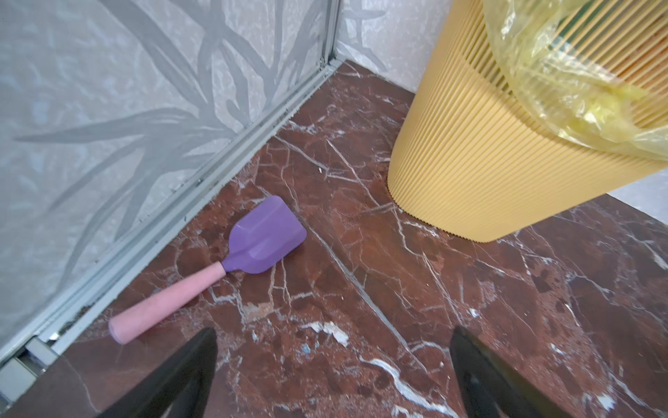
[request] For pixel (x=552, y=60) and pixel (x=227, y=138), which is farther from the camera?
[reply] Pixel (x=227, y=138).
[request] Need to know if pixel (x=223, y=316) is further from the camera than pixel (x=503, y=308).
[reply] No.
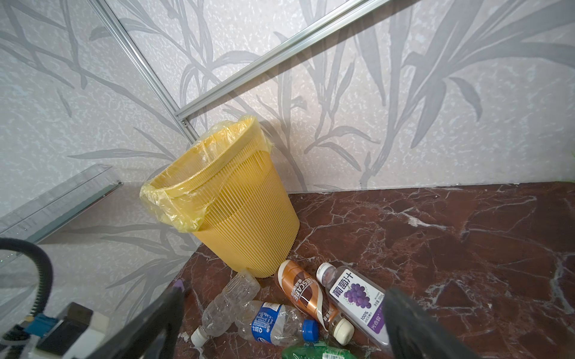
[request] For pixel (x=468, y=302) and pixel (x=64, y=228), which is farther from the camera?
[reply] Pixel (x=64, y=228).
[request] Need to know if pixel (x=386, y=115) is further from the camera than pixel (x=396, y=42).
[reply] Yes.
